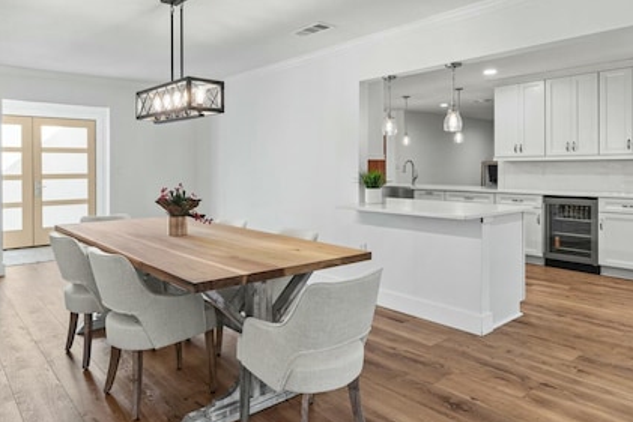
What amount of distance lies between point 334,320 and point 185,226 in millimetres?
1772

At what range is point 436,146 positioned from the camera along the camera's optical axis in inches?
401

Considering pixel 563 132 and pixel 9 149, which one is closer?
pixel 563 132

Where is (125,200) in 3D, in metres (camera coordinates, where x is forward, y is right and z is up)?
(6.41, -2.59, 0.16)

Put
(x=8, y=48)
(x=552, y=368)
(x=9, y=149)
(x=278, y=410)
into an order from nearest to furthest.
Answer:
1. (x=278, y=410)
2. (x=552, y=368)
3. (x=8, y=48)
4. (x=9, y=149)

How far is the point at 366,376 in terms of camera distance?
288 cm

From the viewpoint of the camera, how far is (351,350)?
207 centimetres

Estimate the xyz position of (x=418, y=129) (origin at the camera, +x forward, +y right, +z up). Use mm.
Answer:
(9794, 2122, 1707)

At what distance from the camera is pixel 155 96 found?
11.4ft

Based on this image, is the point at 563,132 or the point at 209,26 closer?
the point at 209,26

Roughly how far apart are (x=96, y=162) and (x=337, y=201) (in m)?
3.98

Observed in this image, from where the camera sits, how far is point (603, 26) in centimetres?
279

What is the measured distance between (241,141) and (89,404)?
13.3 feet

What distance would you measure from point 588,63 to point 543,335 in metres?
3.54

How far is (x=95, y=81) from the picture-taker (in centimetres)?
605

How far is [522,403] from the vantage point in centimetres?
258

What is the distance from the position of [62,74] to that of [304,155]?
329cm

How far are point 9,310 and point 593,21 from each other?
16.4 ft

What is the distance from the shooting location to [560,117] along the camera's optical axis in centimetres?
587

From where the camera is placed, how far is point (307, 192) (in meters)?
5.12

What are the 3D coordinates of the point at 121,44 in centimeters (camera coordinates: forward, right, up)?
(441, -187, 160)

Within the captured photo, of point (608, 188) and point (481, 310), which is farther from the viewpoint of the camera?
point (608, 188)

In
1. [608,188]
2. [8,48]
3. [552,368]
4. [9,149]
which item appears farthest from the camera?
[9,149]
